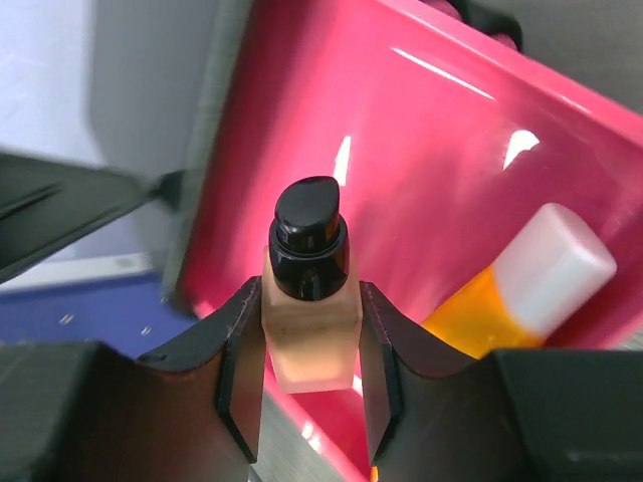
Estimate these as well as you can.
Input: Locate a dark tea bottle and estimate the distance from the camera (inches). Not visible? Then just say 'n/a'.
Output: n/a
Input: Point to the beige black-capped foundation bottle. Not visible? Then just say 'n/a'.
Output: [306, 341]
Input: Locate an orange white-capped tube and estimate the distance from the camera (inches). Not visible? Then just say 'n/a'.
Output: [521, 291], 5 inches
